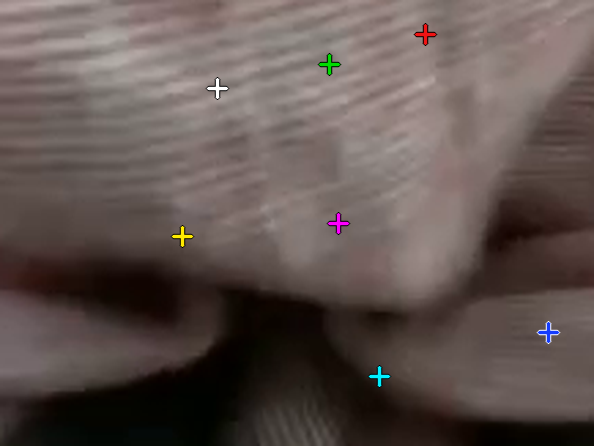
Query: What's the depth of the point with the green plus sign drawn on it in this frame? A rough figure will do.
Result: 6cm
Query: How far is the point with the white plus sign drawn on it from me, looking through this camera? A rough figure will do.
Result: 6cm
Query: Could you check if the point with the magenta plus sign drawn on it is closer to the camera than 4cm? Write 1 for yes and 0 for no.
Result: 0
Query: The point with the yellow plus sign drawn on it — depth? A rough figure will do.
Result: 7cm
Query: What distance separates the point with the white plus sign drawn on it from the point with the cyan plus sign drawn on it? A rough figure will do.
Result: 3cm
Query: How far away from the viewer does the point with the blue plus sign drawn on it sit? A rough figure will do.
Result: 7cm
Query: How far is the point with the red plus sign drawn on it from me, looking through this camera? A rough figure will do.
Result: 7cm
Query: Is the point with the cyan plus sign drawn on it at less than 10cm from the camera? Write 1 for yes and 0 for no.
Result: 1
